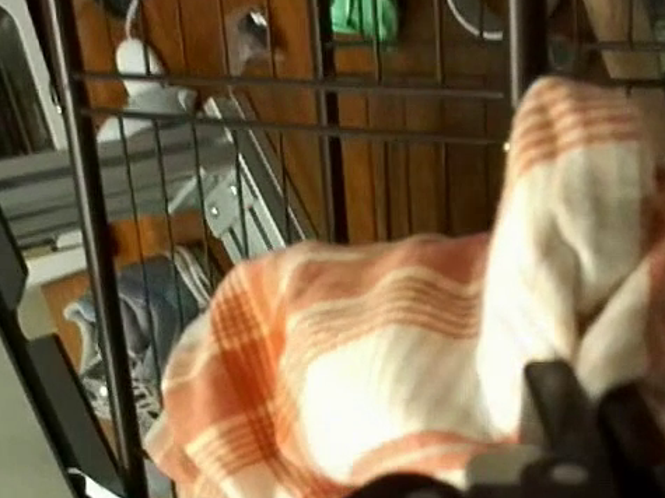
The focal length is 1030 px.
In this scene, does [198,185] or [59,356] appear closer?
[59,356]

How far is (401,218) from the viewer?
0.815 metres

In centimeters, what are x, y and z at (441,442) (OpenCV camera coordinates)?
(1.8, 3.2, 16.4)

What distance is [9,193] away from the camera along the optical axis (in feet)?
2.500

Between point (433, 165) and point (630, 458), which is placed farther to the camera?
point (433, 165)

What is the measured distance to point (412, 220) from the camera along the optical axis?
0.804 metres

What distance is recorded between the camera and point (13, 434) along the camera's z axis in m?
2.102

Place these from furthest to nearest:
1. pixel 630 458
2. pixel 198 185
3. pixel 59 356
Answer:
pixel 198 185, pixel 59 356, pixel 630 458

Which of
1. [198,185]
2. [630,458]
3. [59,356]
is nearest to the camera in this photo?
[630,458]

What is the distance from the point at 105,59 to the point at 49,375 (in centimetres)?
40.8

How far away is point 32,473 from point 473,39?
166.2cm

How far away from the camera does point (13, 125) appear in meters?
1.045

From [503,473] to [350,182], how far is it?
0.718 m

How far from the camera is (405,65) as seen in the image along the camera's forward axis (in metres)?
0.765

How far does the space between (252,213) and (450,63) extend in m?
0.259

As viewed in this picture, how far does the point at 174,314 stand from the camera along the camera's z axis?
3.227 ft

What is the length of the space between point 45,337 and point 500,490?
26.91 inches

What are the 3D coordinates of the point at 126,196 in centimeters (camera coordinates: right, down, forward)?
(-18.7, -4.7, 95.1)

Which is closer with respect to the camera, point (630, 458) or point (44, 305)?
point (630, 458)

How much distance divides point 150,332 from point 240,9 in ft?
1.026

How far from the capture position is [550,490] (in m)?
0.121

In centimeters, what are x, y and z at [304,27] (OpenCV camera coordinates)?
(-2.1, -17.3, 82.4)

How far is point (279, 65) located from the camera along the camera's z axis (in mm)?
858
